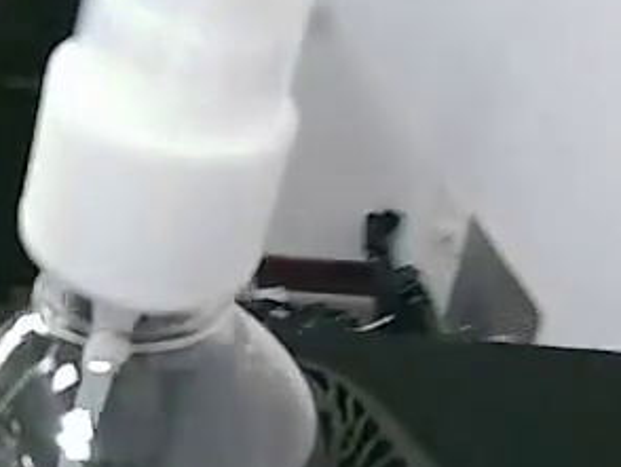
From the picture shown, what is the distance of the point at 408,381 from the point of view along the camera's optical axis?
41.3cm

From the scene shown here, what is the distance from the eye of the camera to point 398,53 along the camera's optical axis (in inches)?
74.55

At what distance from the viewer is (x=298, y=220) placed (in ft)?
6.645

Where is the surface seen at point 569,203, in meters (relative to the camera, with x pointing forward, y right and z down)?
(1.191, 0.304, -0.035)

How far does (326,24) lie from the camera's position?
74.37 inches

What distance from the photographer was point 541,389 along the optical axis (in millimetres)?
421

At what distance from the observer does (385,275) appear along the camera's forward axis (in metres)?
1.867

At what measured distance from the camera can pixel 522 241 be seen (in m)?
1.333

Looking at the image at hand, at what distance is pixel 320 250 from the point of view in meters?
2.073

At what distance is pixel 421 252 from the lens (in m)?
1.820
